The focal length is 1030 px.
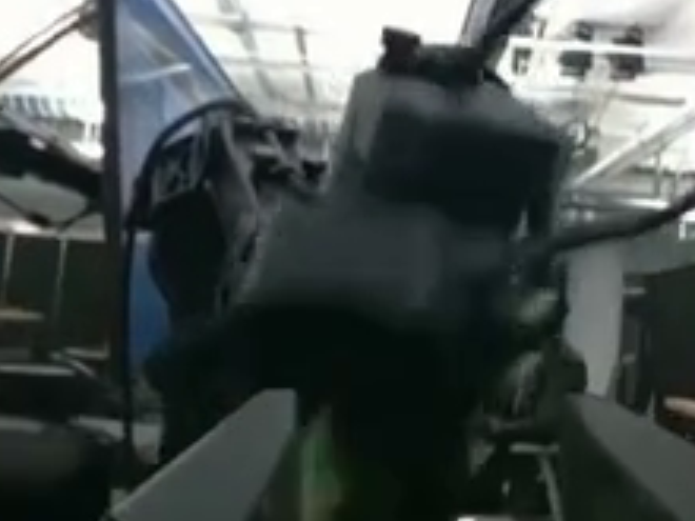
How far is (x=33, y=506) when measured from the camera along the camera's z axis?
0.22 meters

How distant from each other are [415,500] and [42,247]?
435.4 centimetres

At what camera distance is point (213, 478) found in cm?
8.3

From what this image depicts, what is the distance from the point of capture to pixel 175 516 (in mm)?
75

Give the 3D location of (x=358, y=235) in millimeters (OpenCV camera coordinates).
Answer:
(2, -6, 227)

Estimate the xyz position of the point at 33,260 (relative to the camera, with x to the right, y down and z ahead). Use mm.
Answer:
(-1343, 1, 4361)

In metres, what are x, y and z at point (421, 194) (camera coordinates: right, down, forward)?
(0.020, -0.017, 0.271)

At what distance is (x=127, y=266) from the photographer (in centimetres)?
82.9

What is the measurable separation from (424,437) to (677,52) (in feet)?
16.49

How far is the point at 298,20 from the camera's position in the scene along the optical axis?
15.221ft

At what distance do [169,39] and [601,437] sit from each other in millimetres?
1015

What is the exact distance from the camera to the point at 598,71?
4.95 metres

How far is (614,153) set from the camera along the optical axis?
16.772ft

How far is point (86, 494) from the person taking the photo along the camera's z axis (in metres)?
0.23

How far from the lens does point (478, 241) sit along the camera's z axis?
22.7 cm

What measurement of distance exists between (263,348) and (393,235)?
0.04 metres
